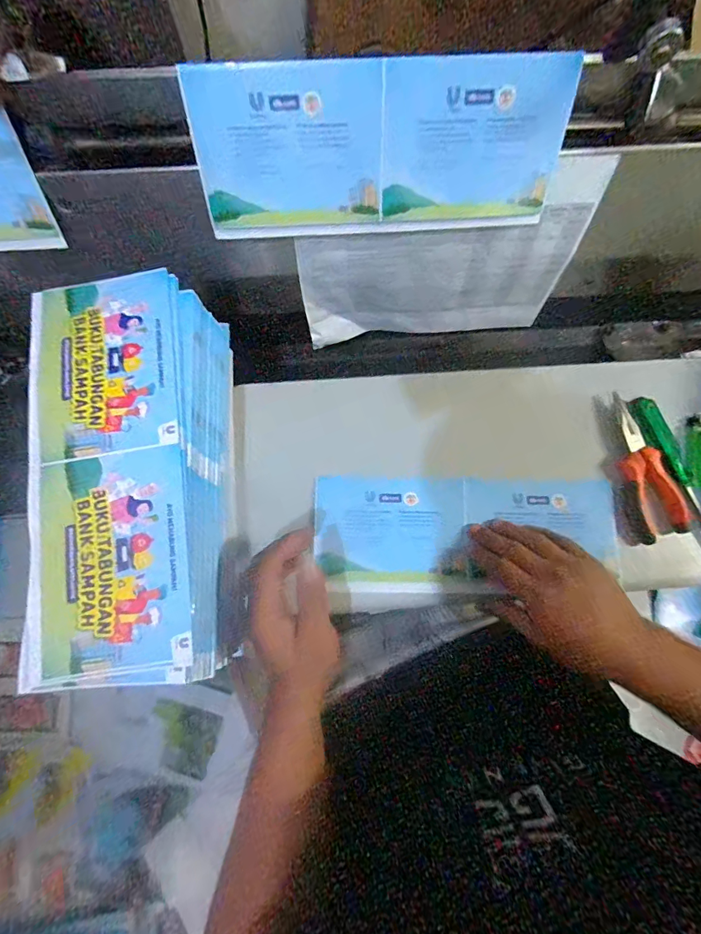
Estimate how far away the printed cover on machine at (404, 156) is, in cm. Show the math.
Opposite edges: (189, 133), (570, 118)
True span ≈ 32.2 cm
Span in the image = sqrt((570 - 189)^2 + (133 - 118)^2) = 381 px
Focal length ≈ 410 px
Distance = focal length * true span / span in the image = 410 * 32.2 / 381 = 34.7 cm
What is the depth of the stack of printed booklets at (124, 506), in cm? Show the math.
Opposite edges: (135, 273), (124, 685)
True span ≈ 34.6 cm
Span in the image = sqrt((135 - 124)^2 + (685 - 273)^2) = 412 px
Distance = focal length * true span / span in the image = 410 * 34.6 / 412 = 34.4 cm
